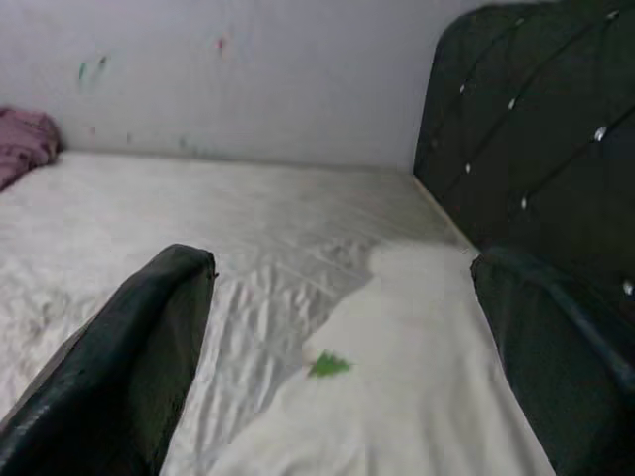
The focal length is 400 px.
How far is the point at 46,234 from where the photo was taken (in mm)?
902

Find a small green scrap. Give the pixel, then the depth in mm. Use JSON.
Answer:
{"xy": [329, 365], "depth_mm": 440}

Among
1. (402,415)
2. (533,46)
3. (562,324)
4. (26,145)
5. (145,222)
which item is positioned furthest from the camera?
(26,145)

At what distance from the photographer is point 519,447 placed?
357 millimetres

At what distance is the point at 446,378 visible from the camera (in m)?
0.41

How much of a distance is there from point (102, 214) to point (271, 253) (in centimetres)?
44.8

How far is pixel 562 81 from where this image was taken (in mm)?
710

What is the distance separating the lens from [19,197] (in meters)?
1.05

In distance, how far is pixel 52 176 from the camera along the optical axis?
1.19 metres

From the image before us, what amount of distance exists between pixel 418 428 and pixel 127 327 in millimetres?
368

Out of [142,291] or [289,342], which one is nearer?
[142,291]

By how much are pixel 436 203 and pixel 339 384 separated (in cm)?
90.1

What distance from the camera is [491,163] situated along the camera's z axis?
3.037 feet

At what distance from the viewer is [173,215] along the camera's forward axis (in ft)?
3.35

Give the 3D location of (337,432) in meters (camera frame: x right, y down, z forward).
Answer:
(0.020, 0.181, 0.369)

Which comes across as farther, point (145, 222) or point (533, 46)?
point (145, 222)

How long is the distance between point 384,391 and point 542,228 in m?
0.53

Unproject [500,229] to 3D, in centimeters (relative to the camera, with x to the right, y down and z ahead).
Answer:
(40.4, -1.4, 88.2)
